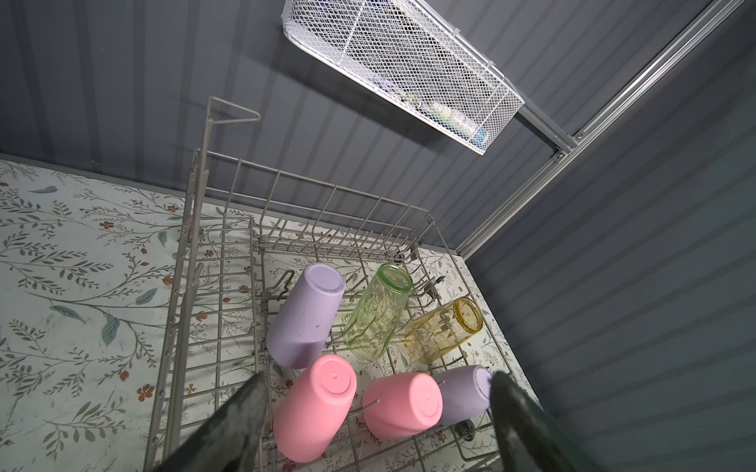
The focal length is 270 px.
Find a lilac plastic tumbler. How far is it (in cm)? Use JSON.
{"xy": [297, 333], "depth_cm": 35.1}
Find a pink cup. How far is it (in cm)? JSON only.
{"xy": [311, 415], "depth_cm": 28.9}
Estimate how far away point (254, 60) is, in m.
0.422
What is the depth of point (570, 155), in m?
0.747
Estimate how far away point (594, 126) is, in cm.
70.5
